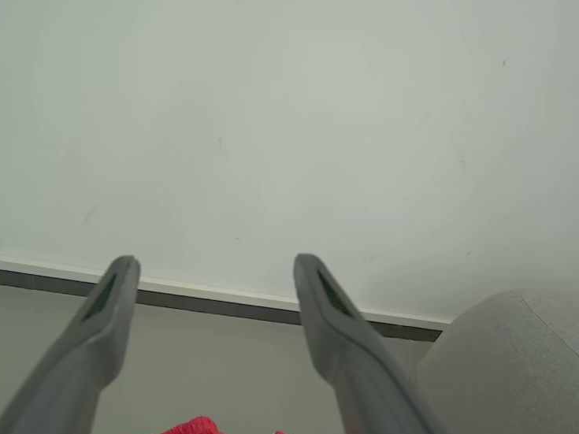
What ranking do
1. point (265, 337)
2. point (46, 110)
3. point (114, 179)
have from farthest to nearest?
point (265, 337) > point (114, 179) > point (46, 110)

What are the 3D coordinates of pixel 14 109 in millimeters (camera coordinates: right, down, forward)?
(-428, -173, 537)

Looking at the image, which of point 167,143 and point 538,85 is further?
point 538,85

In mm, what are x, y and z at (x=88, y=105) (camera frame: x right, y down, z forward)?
(-313, -179, 564)

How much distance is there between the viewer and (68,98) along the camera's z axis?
55.2 cm

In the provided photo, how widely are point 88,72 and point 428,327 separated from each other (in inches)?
35.18

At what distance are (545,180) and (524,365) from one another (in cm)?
42.1

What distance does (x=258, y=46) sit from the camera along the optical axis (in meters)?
0.59

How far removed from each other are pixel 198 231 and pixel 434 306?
57.7 centimetres

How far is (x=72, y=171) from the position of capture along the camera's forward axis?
607 millimetres

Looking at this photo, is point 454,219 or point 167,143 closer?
point 167,143

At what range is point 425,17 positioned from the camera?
62.7 cm

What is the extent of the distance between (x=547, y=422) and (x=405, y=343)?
1.557 feet

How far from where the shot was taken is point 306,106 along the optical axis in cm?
65.1

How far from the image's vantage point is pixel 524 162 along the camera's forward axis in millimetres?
795

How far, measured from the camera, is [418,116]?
2.312 ft

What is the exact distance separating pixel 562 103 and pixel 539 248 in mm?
317

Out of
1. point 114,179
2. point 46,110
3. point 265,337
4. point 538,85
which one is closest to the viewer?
point 46,110

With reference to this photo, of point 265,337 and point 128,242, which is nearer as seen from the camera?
point 128,242

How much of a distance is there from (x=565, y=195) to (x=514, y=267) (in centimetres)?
17.7

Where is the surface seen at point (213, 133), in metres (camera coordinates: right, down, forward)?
(-0.126, -0.139, 0.635)

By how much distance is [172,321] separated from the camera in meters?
0.76

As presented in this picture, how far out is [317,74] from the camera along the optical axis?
24.77 inches
